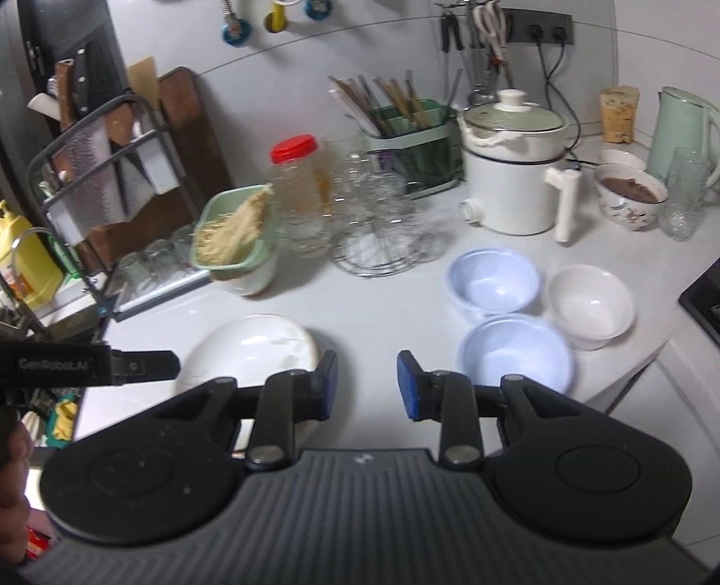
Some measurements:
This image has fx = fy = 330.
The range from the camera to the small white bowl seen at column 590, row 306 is 35.8 centimetres.
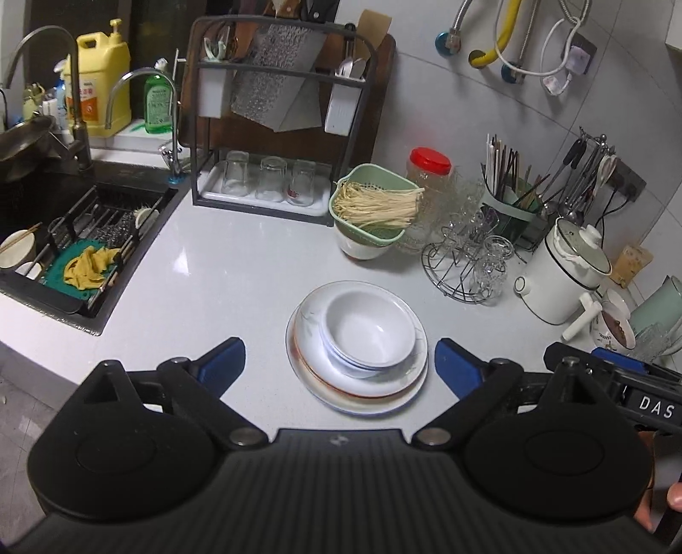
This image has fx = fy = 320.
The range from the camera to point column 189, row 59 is 49.8 centimetres.
